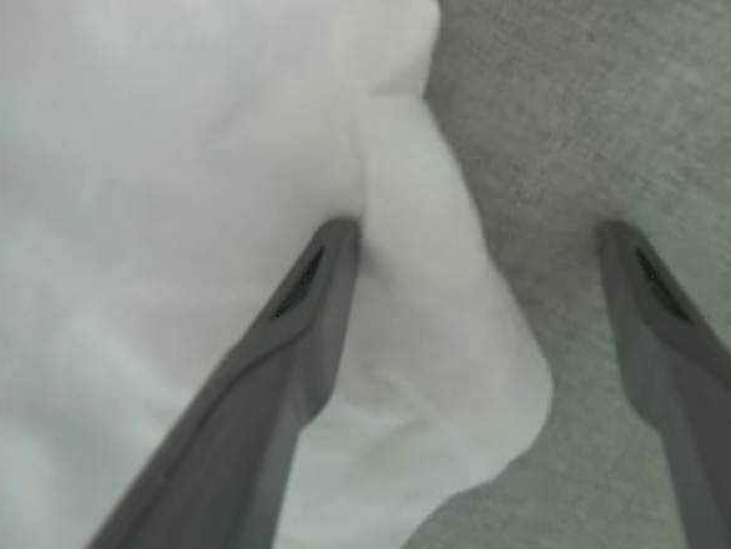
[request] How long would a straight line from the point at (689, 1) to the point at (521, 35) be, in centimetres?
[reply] 2.6 cm
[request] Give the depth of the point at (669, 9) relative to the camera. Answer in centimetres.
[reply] 8.0 cm
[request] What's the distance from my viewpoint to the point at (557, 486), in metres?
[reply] 0.119 m
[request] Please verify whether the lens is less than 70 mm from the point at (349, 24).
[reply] no
